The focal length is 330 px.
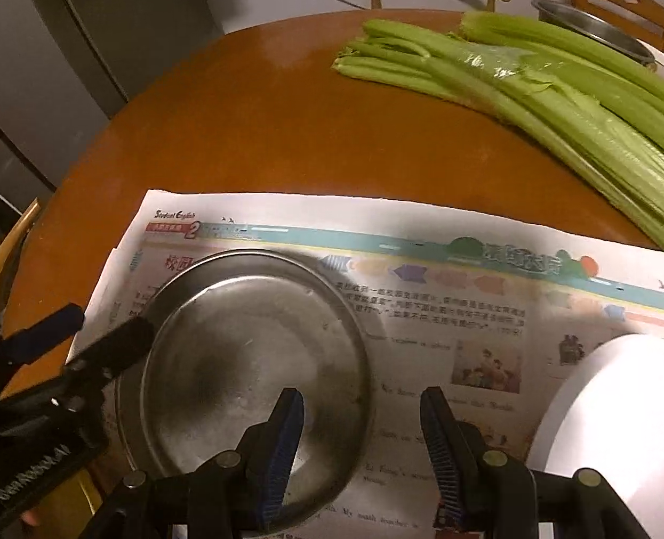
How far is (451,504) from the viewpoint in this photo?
6.3 cm

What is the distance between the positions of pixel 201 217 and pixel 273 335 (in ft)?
0.354

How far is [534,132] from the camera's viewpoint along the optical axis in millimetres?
180

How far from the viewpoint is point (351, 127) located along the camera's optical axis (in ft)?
0.760

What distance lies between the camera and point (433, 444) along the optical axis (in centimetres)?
9.0

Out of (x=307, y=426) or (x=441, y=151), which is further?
(x=441, y=151)

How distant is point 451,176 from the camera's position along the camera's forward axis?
19.2 centimetres

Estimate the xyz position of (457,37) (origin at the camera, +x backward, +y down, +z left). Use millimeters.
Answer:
(-197, -189, -91)

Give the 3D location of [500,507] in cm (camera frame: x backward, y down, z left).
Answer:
(-4.9, 5.0, -3.5)

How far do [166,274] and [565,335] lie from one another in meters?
0.237

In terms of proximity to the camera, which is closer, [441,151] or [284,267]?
[284,267]

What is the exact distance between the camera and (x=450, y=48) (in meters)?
0.196

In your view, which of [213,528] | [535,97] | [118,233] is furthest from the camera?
[118,233]

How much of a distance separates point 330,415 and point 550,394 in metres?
0.104

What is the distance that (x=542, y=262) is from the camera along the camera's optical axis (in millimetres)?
151

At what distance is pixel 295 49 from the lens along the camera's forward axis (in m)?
0.336

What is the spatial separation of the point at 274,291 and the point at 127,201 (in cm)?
19.1

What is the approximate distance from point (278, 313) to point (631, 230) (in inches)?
9.15

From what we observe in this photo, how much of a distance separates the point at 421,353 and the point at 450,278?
42mm

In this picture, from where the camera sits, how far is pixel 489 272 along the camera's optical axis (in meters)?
0.154

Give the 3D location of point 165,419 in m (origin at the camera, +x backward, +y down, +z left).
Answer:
(-0.150, 0.079, 0.095)

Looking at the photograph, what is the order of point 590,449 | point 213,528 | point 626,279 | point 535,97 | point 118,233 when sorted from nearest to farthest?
point 213,528, point 590,449, point 626,279, point 535,97, point 118,233

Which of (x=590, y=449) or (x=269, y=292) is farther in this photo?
(x=269, y=292)
